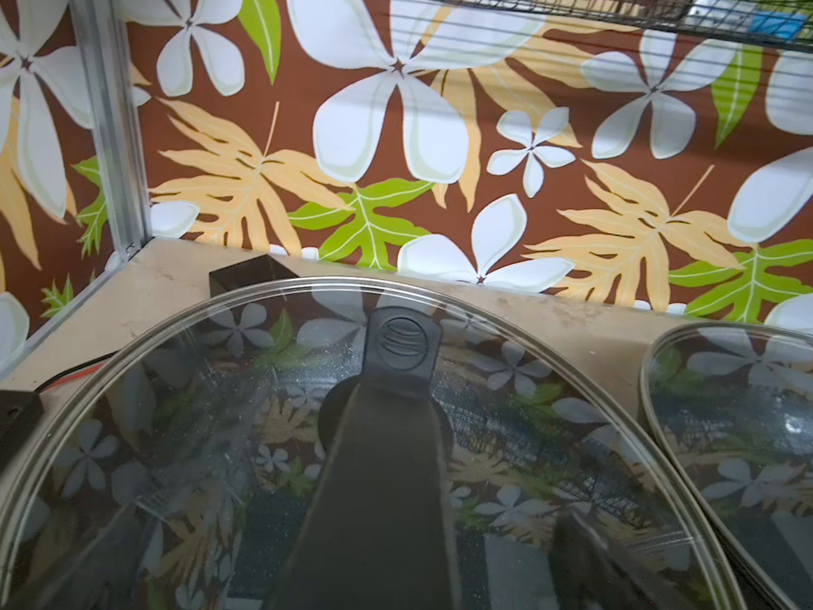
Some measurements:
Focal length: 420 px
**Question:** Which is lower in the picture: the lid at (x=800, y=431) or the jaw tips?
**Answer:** the jaw tips

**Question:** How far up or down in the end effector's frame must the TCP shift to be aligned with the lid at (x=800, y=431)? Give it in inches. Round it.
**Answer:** down: 6 in

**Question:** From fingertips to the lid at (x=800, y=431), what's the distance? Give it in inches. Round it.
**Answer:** 17 in

